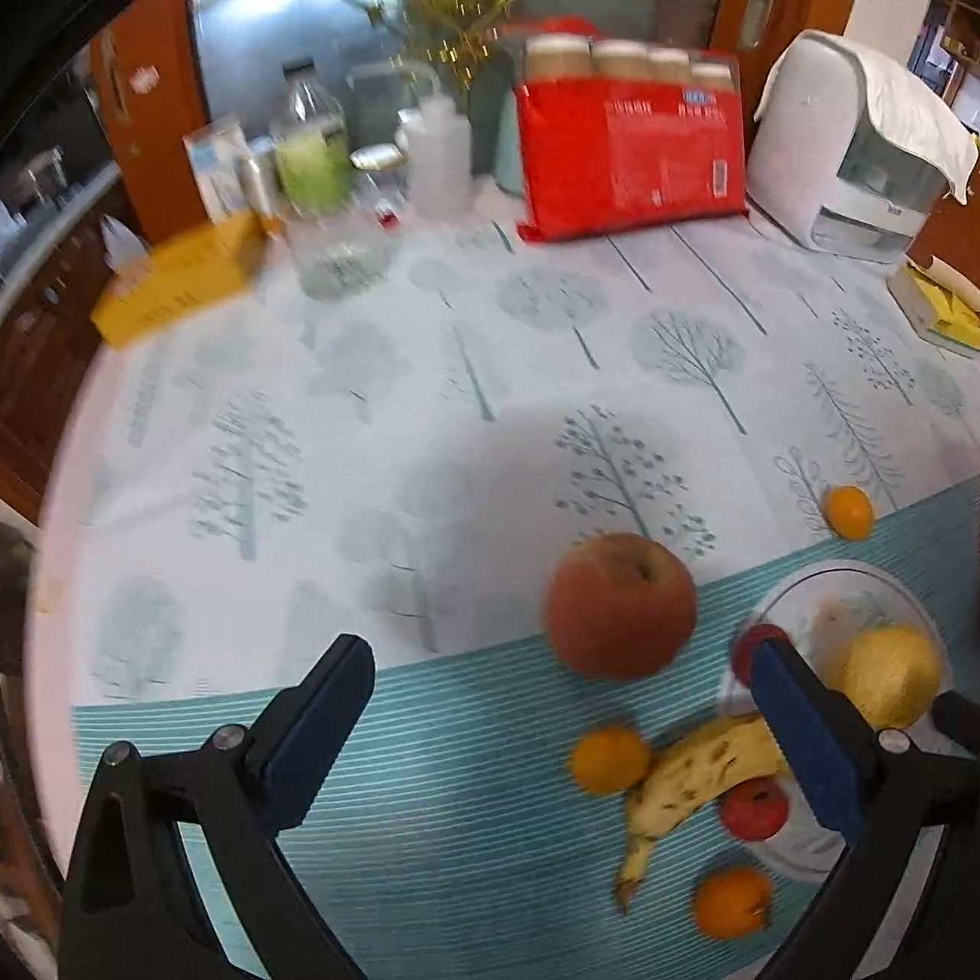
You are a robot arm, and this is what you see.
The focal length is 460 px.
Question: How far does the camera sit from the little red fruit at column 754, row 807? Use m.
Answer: around 0.17 meters

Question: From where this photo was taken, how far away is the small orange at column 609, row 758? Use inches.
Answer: around 7 inches

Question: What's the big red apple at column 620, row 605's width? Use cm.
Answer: around 7 centimeters

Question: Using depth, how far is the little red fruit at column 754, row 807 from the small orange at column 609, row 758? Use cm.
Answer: around 8 centimeters

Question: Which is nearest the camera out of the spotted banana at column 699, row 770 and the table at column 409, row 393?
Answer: the spotted banana

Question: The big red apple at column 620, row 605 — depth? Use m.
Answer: around 0.18 meters

